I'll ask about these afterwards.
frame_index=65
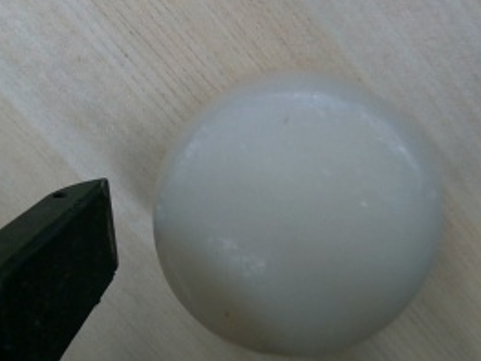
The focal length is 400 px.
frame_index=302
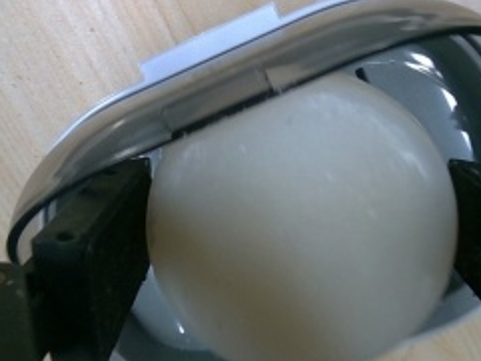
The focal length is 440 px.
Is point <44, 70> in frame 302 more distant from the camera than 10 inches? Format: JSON {"result": false}
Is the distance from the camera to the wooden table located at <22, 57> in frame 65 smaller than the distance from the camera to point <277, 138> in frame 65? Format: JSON {"result": false}
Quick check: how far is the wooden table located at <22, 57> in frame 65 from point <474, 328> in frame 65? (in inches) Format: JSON {"result_in": 6.5}
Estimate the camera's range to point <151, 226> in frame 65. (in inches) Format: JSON {"result_in": 4.9}
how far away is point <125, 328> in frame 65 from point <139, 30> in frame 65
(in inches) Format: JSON {"result_in": 3.6}
